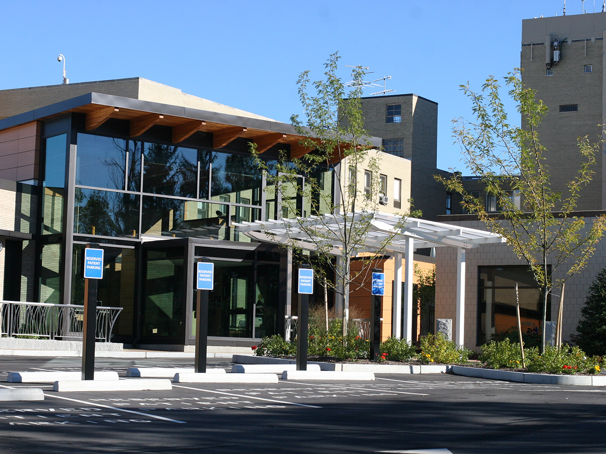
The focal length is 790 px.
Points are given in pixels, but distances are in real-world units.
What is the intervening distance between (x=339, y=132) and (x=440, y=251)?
9.44m

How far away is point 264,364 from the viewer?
1775 cm

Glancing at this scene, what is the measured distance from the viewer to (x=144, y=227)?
23787mm

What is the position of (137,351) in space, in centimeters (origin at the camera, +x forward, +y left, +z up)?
(2178, 460, -346)

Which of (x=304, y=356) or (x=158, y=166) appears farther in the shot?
(x=158, y=166)

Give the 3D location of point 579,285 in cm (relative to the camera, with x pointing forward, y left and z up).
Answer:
(2471, -866, -184)

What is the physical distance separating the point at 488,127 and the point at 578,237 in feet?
10.6

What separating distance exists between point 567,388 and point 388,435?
723cm

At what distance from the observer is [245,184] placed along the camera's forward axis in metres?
25.9

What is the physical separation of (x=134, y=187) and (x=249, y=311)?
5.13 m

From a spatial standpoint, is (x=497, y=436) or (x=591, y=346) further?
(x=591, y=346)

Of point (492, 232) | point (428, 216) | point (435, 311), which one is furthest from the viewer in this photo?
point (428, 216)

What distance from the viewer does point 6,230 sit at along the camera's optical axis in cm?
2198

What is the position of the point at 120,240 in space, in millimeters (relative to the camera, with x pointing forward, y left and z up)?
(23250, 5406, -410)

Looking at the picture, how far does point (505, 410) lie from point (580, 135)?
42.1 meters

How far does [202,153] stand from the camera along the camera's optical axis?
25116 mm

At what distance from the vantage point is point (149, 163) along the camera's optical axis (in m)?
24.0

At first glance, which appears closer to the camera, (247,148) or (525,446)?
(525,446)

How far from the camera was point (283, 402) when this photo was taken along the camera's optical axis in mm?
10839

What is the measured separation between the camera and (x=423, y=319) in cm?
2871

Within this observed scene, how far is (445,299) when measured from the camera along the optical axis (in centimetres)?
2677

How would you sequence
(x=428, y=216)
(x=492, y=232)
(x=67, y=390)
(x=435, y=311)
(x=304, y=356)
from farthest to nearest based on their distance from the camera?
1. (x=428, y=216)
2. (x=435, y=311)
3. (x=492, y=232)
4. (x=304, y=356)
5. (x=67, y=390)

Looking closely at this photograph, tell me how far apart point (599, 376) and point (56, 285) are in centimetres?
1495
